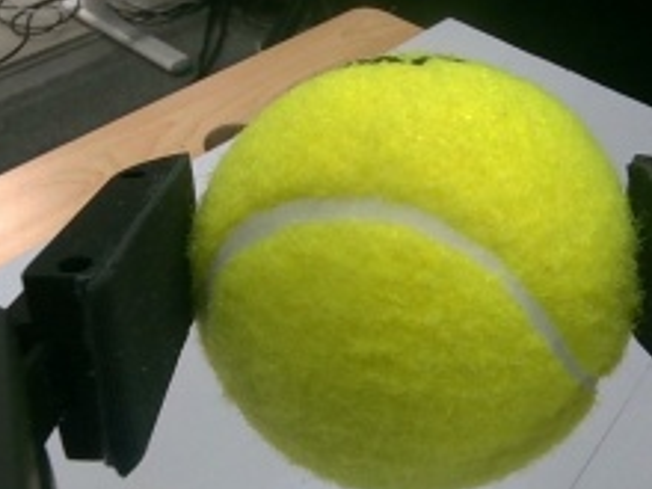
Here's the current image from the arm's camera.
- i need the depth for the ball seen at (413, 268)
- 6.5 centimeters
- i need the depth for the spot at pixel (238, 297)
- 7.4 centimeters
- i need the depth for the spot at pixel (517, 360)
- 6.8 centimeters
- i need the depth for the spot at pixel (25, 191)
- 44.5 centimeters
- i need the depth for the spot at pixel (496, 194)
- 6.7 centimeters
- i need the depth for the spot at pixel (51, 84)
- 175.7 centimeters
